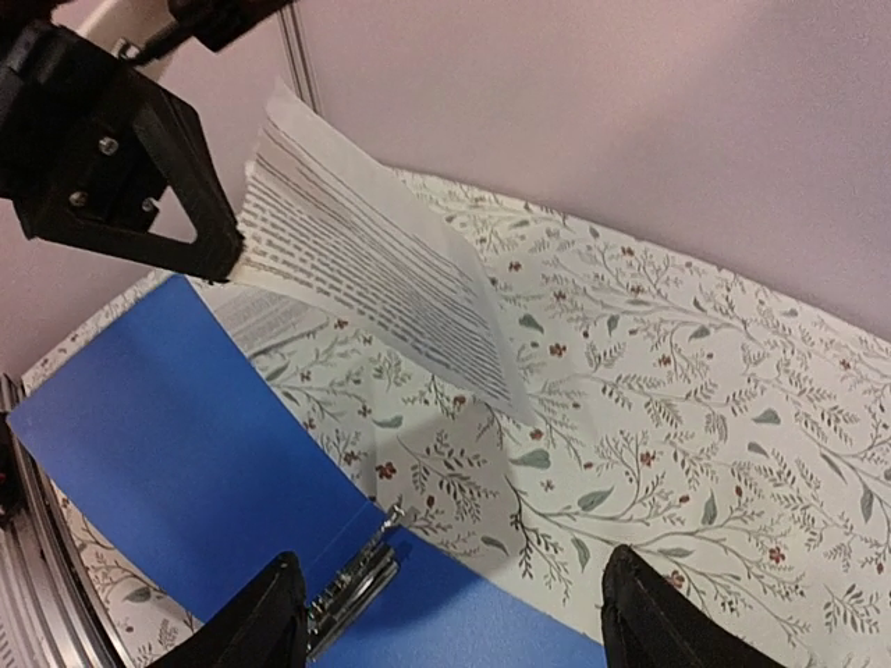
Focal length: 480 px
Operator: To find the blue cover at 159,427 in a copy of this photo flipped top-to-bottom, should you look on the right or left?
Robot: left
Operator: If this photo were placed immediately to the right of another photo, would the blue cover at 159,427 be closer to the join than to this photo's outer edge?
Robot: yes
